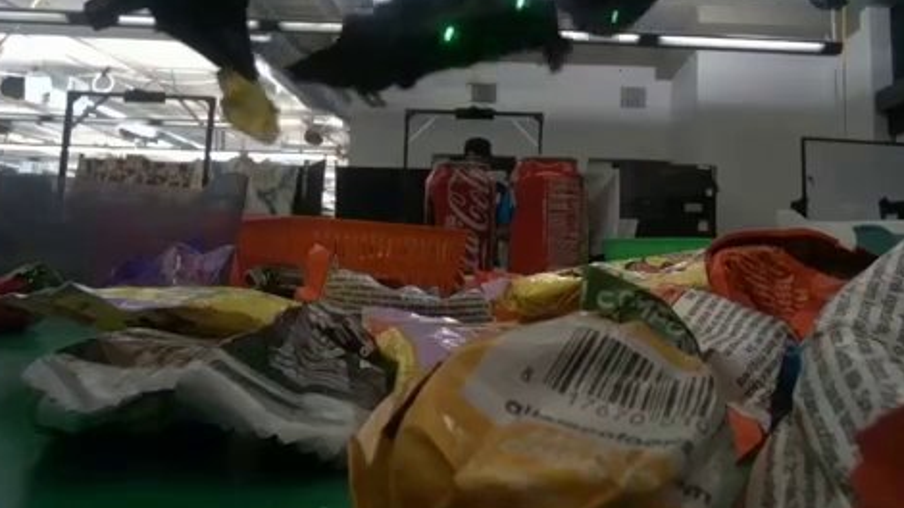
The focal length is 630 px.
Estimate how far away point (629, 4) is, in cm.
47.5
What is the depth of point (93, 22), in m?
0.49
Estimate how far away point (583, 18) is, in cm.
47.9
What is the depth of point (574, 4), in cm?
46.1
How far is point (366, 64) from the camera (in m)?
0.42
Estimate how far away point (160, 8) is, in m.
0.49
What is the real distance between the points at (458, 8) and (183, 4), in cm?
22.0
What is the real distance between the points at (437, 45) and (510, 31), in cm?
5.7
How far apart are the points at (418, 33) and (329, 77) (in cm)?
7.8
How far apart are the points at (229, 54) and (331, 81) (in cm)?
9.5
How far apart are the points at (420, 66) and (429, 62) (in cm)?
0.9
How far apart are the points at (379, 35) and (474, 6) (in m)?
0.09
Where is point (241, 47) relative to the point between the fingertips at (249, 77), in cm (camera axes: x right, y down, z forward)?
0.4, -2.1, -2.3
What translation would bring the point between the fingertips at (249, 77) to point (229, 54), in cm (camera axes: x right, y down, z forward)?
-0.2, -1.3, -3.1
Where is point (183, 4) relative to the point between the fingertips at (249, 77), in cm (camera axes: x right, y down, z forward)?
-3.2, -4.9, -4.5
